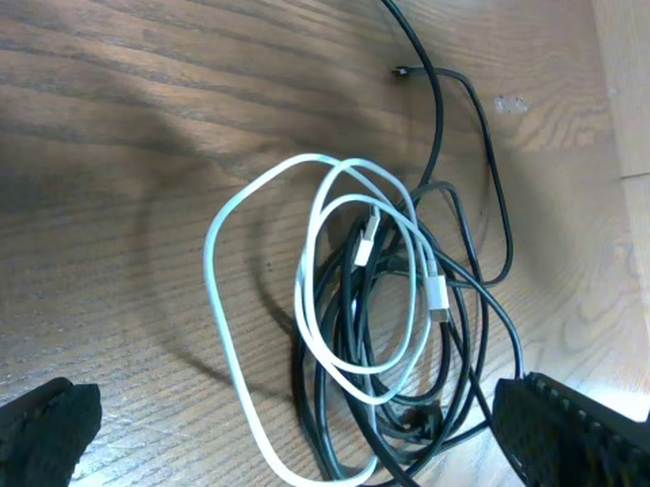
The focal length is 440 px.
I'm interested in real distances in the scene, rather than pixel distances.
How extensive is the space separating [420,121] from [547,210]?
0.254m

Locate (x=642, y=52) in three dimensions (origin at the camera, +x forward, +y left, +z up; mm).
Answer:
(762, -528, 320)

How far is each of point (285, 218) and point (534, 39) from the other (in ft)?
1.524

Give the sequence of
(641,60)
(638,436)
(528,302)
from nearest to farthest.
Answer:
1. (638,436)
2. (528,302)
3. (641,60)

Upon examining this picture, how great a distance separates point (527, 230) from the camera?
0.425m

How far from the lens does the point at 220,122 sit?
0.580ft

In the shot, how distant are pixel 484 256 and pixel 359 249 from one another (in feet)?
0.558

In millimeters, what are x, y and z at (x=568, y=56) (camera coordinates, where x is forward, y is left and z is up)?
(626, -335, 260)

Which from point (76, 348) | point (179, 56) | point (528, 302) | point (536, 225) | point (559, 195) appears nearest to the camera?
point (76, 348)

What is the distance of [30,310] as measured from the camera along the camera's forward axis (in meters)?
0.120

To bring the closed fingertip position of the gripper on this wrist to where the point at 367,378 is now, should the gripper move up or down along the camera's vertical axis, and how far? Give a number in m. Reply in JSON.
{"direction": "down", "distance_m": 0.027}

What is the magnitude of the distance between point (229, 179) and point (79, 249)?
0.214 ft

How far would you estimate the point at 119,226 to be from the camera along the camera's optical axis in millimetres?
142

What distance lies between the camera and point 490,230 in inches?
14.33

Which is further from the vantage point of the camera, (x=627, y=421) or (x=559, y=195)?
(x=559, y=195)

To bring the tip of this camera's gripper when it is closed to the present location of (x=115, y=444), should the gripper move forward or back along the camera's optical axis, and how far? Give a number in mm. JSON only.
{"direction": "forward", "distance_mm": 38}

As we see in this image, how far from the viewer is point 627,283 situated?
749 mm

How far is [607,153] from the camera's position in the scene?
75.2cm

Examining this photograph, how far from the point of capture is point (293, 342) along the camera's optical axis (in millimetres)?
192

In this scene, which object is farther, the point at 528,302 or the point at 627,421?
the point at 528,302

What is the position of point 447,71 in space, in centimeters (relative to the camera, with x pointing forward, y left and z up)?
(33.3, -9.1, 12.9)

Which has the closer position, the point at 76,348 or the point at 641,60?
the point at 76,348

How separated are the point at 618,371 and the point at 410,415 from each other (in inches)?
21.01

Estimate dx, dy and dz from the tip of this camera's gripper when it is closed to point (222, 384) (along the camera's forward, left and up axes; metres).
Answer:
(0.069, 0.032, -0.020)

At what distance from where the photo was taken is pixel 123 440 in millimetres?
135

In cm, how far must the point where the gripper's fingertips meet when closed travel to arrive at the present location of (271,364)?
9.0

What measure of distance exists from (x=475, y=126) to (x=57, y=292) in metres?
0.332
